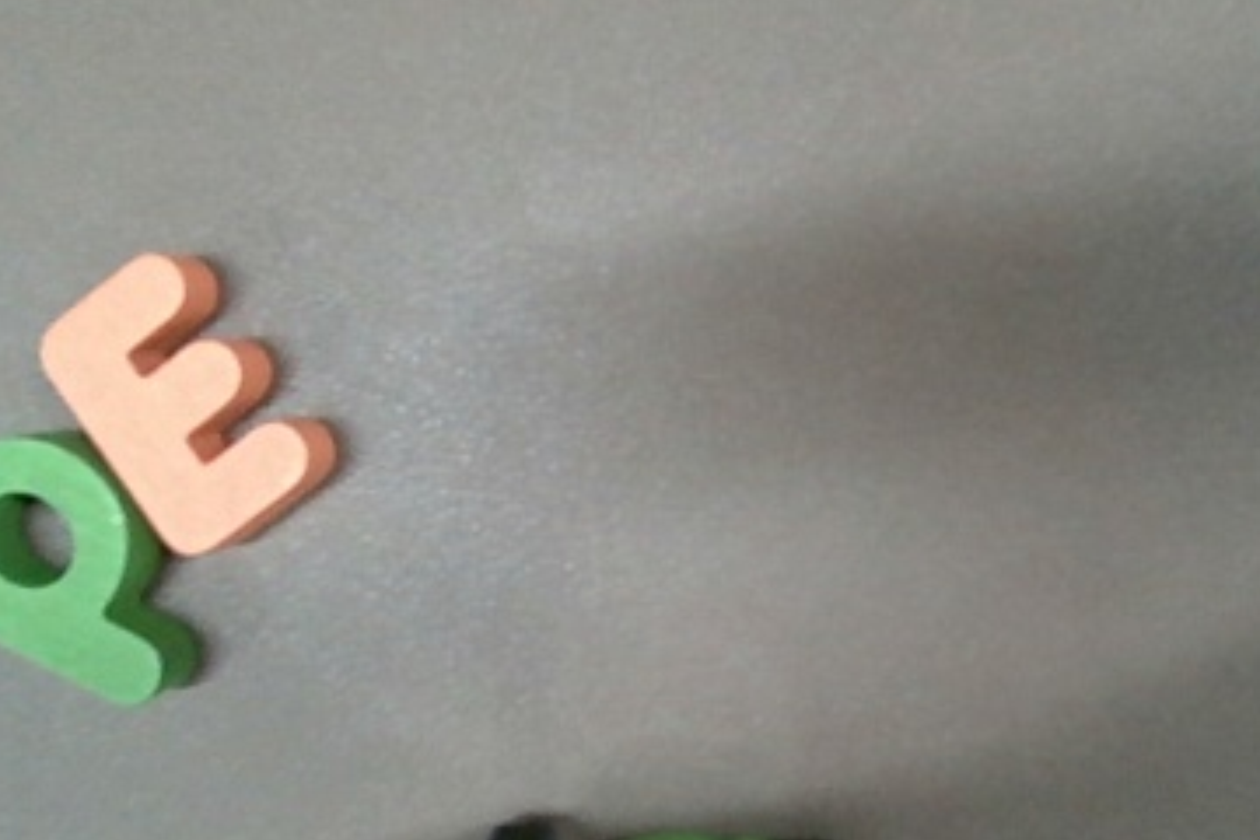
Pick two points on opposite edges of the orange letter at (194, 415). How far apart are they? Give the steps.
Physical size ~ 3.3 cm
Opposite edges: (98, 284), (270, 518)
Size in the image = sqrt((270 - 98)**2 + (518 - 284)**2) = 290 px
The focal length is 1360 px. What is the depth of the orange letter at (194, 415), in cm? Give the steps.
Distance from the camera = focal length * physical size / size in the image = 1360 * 3.3 / 290 = 15.5 cm
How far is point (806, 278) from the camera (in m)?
0.152
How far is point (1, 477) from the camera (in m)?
0.155
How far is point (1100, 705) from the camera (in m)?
0.152
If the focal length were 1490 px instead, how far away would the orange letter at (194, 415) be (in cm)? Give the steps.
Distance from the camera = focal length * physical size / size in the image = 1490 * 3.3 / 290 = 17.0 cm
